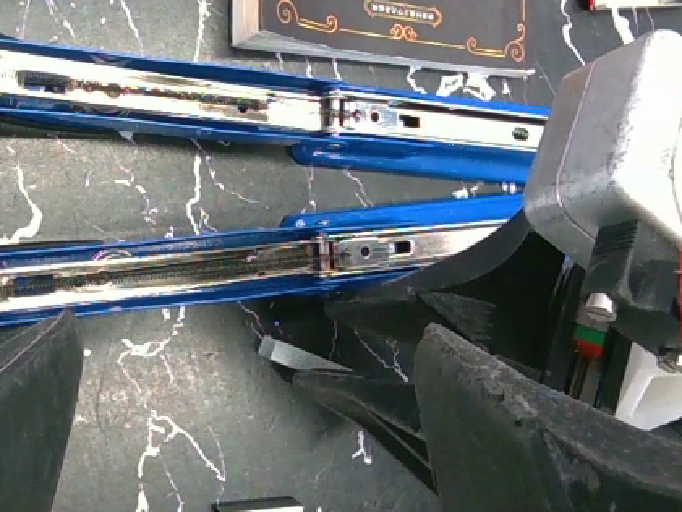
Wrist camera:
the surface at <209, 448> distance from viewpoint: 267 millimeters
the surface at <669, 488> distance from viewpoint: 65 millimeters
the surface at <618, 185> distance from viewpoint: 124 millimeters
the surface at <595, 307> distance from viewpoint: 140 millimeters
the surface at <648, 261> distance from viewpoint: 130 millimeters
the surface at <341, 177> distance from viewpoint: 291 millimeters
